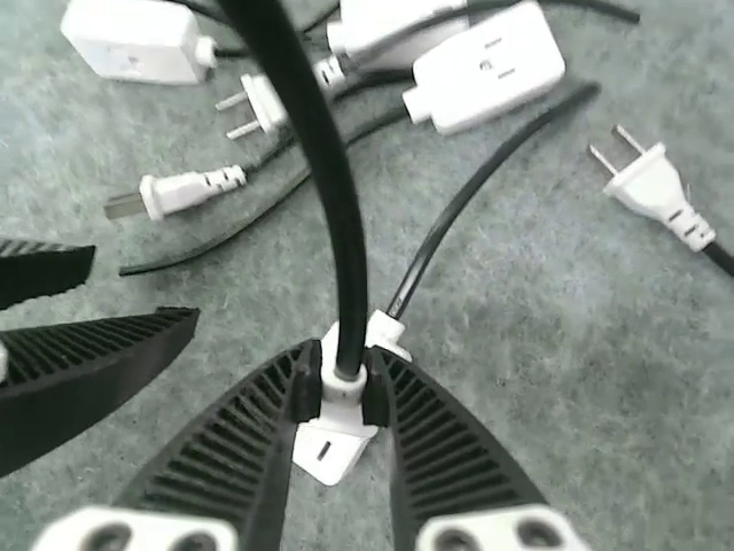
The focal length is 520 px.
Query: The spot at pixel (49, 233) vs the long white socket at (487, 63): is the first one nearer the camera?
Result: no
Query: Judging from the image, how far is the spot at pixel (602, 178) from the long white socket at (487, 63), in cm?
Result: roughly 6.1 cm
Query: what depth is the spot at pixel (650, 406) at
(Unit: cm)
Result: The spot at pixel (650, 406) sits about 17.7 cm away.
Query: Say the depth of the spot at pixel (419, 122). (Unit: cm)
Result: Its depth is about 20.4 cm.
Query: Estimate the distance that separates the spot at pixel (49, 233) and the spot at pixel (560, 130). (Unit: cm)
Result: That's roughly 21.5 cm.
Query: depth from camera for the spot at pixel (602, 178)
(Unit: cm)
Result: 19.9 cm.
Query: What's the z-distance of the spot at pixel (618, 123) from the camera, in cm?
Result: About 20.3 cm from the camera.
